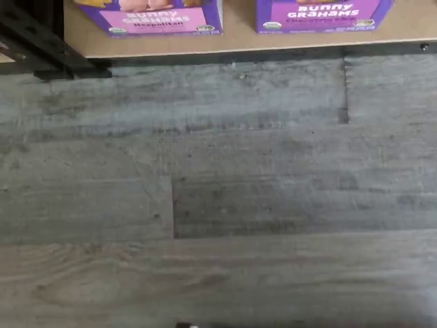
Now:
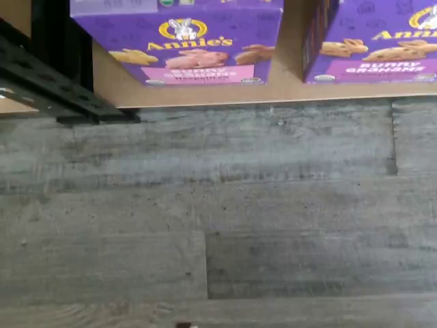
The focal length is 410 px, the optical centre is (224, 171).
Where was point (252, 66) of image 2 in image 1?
[200, 9]
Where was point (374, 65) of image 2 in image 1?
[311, 8]
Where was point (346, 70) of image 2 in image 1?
[288, 14]
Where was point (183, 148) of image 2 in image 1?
[152, 100]
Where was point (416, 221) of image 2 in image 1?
[366, 165]
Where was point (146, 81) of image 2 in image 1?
[109, 30]
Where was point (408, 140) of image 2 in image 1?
[359, 90]
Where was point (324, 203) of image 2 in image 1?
[281, 150]
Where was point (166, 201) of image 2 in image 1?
[136, 149]
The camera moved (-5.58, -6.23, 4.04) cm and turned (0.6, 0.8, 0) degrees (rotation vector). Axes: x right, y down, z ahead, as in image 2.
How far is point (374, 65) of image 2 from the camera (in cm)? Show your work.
Match in image 1: (311, 8)
Lens distortion: small
With the camera's turn undone = (311, 8) rotated by (-0.6, -0.8, 0) degrees = (305, 13)
Parallax in x = 305 - 374 = -69 px
Pixels from centre = 305 - 224 = 81 px
Depth = (focal length · move right - pixels from centre · move ahead) / parallax = (410 · (-5.58) - 81 · 4.04) / (-69) = (-2287.8 - 327.24) / (-69) = -2615.04 / (-69) = 37.9 cm
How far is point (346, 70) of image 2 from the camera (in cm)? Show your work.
Match in image 1: (288, 14)
Lens distortion: small
With the camera's turn undone = (288, 14) rotated by (-0.6, -0.8, 0) degrees = (282, 19)
Parallax in x = 282 - 346 = -64 px
Pixels from centre = 282 - 224 = 58 px
Depth = (focal length · move right - pixels from centre · move ahead) / parallax = (410 · (-5.58) - 58 · 4.04) / (-64) = (-2287.8 - 234.32) / (-64) = -2522.12 / (-64) = 39.4 cm
